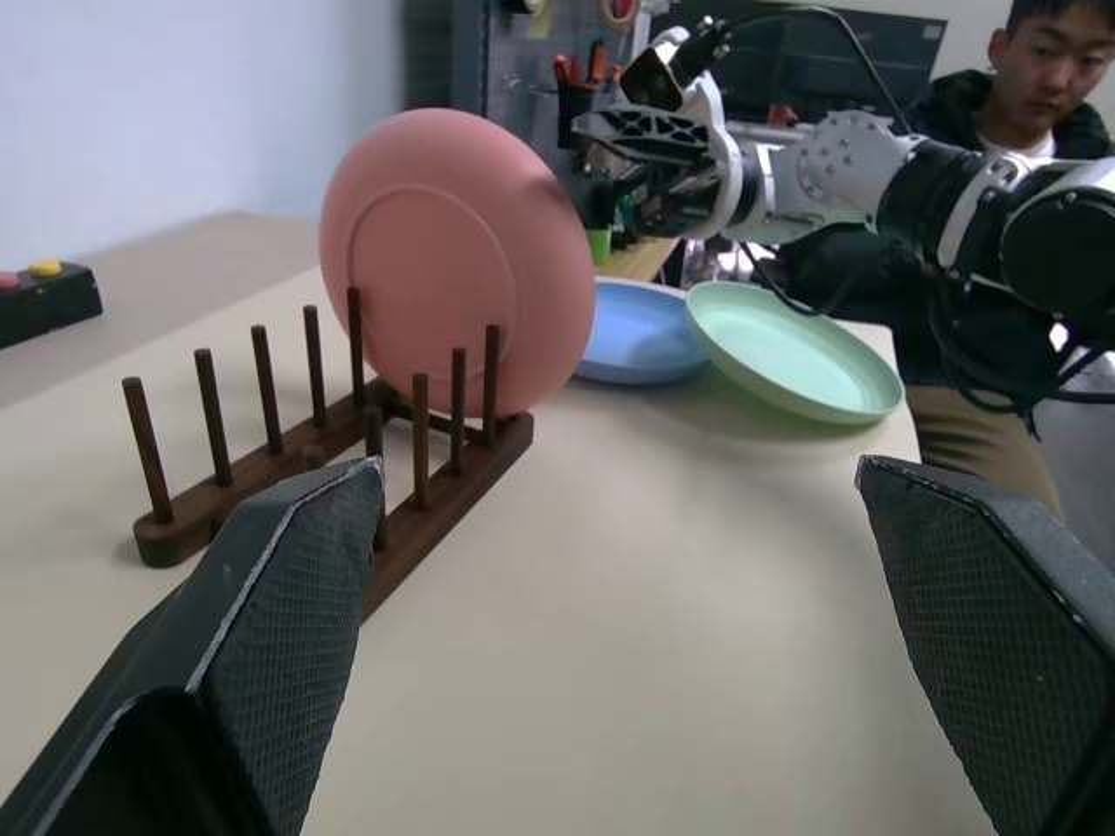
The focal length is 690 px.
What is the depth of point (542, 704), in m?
0.285
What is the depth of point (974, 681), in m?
0.073
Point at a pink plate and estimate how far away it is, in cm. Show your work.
Location: (455, 230)
Edge pixels: (371, 133), (545, 395)
Size in the image = √((545 − 371)² + (395 − 133)²) = 315 px
True size ≈ 18.0 cm
Distance = focal length × true size / size in the image = 690 × 18.0 / 315 = 39.4 cm
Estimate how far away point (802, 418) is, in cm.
52.4
